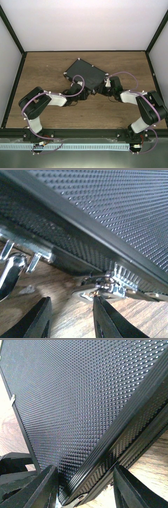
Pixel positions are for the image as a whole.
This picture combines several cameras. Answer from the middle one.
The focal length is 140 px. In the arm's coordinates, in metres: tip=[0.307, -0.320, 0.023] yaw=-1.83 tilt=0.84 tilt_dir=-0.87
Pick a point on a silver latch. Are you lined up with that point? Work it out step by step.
Silver latch: pixel (112, 283)
Spot straight below the gripper: (63, 303)
Offset right in the image ≈ 0.006 m
Offset up in the image ≈ 0.013 m
Image right, in the arm's axes = (cos(yaw), sin(yaw)) = (cos(-1.83), sin(-1.83)) = (-0.256, -0.967)
Image up, in the arm's axes = (-sin(yaw), cos(yaw)) = (0.967, -0.256)
Move = offset right · image right + offset up · image up = 0.006 · (-0.256, -0.967) + 0.013 · (0.967, -0.256) = (0.011, -0.009) m
New position = tip + move = (0.307, -0.320) + (0.011, -0.009) = (0.318, -0.329) m
Length of the move = √(0.011² + (-0.009)²) = 0.014 m
Lined up (within 0.02 m)? 0.014 < 0.02, so yes
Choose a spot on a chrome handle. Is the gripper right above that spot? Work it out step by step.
Chrome handle: pixel (0, 282)
Spot straight below the gripper: (63, 303)
Offset right in the image ≈ -0.047 m
Offset up in the image ≈ 0.014 m
Image right, in the arm's axes = (cos(yaw), sin(yaw)) = (cos(-1.83), sin(-1.83)) = (-0.256, -0.967)
Image up, in the arm's axes = (-sin(yaw), cos(yaw)) = (0.967, -0.256)
Move = offset right · image right + offset up · image up = -0.047 · (-0.256, -0.967) + 0.014 · (0.967, -0.256) = (0.026, 0.042) m
New position = tip + move = (0.307, -0.320) + (0.026, 0.042) = (0.333, -0.278) m
Length of the move = √(0.026² + 0.042²) = 0.049 m
Lined up (within 0.02 m)? 0.049 ≥ 0.02, so no
